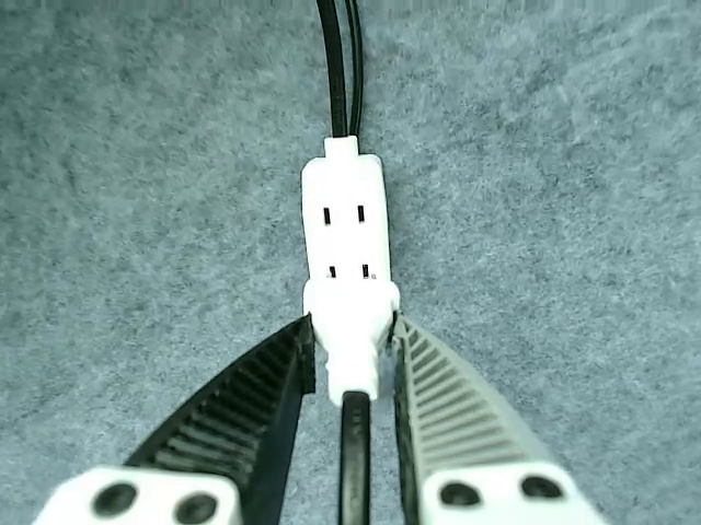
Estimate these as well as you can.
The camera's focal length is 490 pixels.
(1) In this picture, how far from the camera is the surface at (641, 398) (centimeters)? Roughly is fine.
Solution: Looks like 21 centimeters.
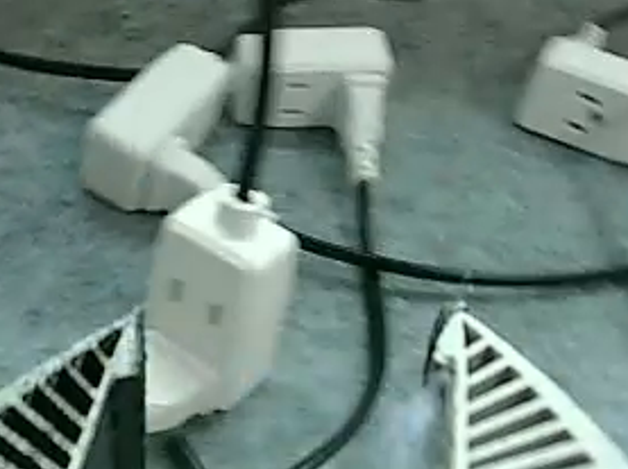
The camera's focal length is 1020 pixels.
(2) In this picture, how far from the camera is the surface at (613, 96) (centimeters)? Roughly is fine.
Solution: Looks like 35 centimeters.
